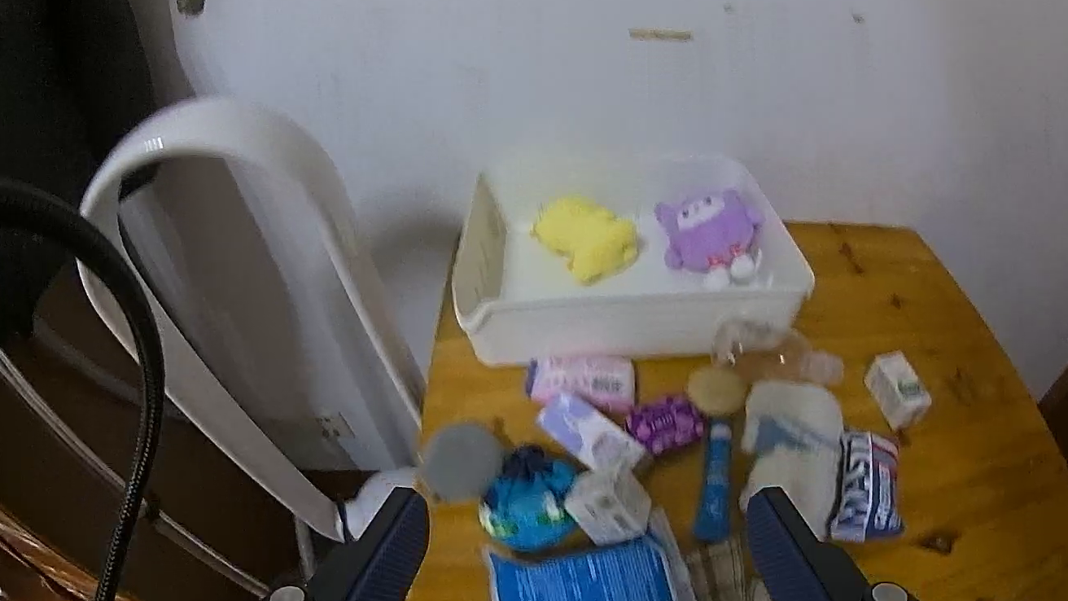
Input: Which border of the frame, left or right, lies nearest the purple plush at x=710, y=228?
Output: right
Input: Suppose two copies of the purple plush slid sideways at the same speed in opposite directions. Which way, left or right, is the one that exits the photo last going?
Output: left
